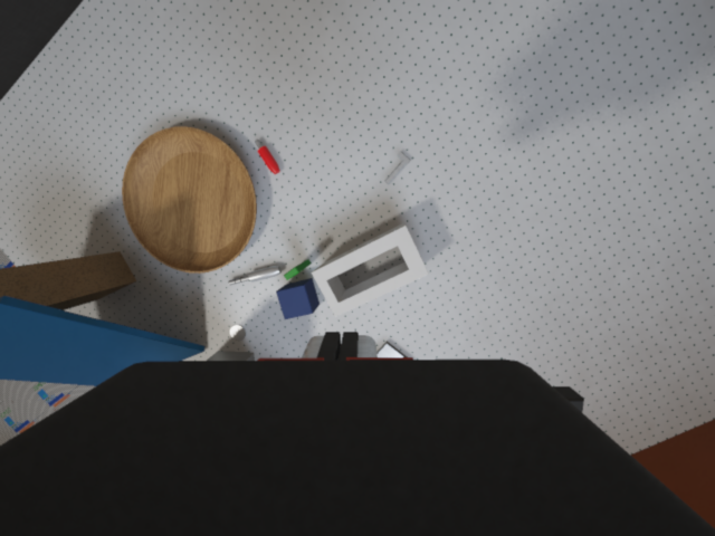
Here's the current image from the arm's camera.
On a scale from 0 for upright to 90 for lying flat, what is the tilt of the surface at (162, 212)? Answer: Approximately 90 deg.
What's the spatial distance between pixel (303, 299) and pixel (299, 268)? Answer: Approximately 3.7 centimetres.
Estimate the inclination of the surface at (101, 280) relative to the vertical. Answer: Approximately 0 deg.
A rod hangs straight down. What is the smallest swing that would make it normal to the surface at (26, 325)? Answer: Approximately 50 deg.
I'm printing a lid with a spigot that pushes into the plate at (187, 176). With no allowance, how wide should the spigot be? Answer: Approximately 15.3 centimetres.
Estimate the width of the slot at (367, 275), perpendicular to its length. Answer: Approximately 2.6 centimetres.
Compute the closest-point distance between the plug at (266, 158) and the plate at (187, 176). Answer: Approximately 2.0 centimetres.
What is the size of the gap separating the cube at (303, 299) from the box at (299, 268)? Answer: Approximately 1.1 centimetres.
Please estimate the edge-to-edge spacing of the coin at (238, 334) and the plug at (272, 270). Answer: Approximately 5.4 centimetres.
